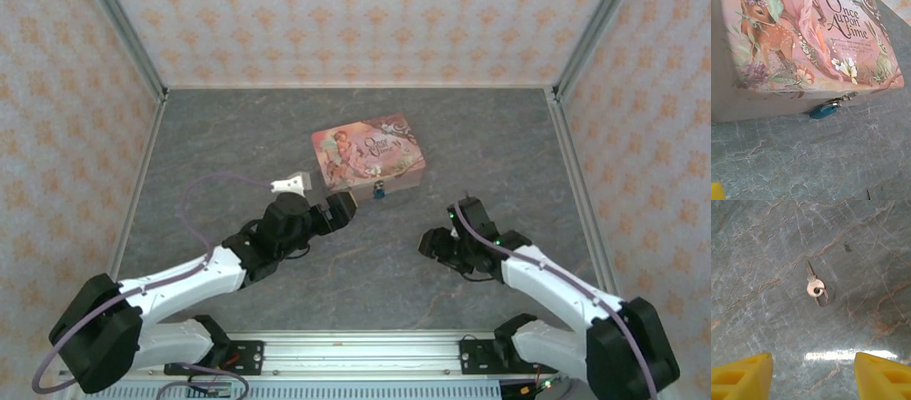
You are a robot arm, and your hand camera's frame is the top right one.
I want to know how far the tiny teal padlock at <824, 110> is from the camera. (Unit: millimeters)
About 249 mm
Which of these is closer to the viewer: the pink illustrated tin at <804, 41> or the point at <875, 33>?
The pink illustrated tin at <804, 41>
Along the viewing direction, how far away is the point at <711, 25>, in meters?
About 0.171 m
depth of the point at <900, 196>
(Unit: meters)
About 0.350 m
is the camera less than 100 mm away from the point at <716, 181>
No
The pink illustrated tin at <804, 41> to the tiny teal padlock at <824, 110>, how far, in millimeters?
About 84 mm
